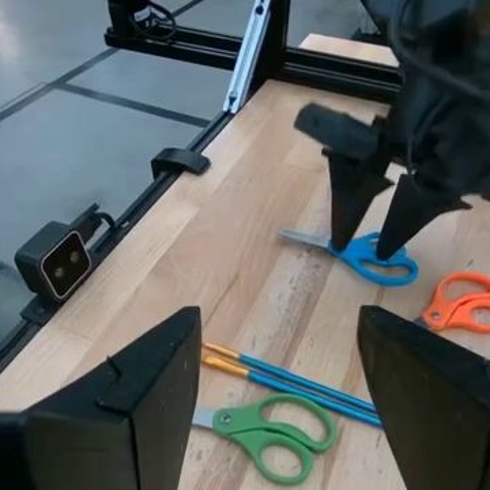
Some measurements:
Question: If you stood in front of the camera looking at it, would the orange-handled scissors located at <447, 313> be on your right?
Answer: no

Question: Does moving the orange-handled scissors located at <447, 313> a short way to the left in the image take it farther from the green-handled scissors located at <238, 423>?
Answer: no

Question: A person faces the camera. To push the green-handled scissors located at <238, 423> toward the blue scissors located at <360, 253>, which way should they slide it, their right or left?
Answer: left

